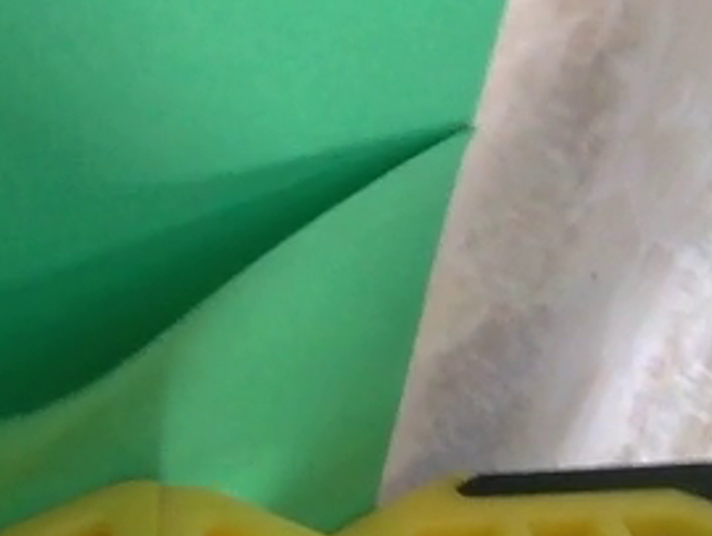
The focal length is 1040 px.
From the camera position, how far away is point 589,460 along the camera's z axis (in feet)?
0.707

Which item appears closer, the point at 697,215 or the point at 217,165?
the point at 217,165

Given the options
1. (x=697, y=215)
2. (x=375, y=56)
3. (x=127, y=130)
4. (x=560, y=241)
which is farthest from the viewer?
(x=697, y=215)

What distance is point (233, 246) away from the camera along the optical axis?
0.091m

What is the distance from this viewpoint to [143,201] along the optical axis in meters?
0.079

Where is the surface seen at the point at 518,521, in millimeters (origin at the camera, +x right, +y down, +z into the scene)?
(15, 24, 109)

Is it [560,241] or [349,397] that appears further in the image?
[560,241]

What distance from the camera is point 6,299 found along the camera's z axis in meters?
0.071

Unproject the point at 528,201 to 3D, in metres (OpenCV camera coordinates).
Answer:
(0.022, -0.009, 0.141)

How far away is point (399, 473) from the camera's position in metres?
0.141

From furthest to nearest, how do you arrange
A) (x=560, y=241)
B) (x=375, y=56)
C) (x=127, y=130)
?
1. (x=560, y=241)
2. (x=375, y=56)
3. (x=127, y=130)

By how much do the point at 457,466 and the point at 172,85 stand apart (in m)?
0.095

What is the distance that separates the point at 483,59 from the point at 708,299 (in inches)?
5.79

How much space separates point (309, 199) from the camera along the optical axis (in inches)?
3.84

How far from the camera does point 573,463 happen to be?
8.18 inches

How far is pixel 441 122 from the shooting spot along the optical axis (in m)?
0.113

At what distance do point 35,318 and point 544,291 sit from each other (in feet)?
0.321

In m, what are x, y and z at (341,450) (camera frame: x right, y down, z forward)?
(-0.002, 0.020, 0.123)

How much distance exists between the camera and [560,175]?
0.146 m

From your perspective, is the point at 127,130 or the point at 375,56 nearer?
the point at 127,130

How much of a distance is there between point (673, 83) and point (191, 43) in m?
0.112

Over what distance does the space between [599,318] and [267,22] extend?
4.58 inches
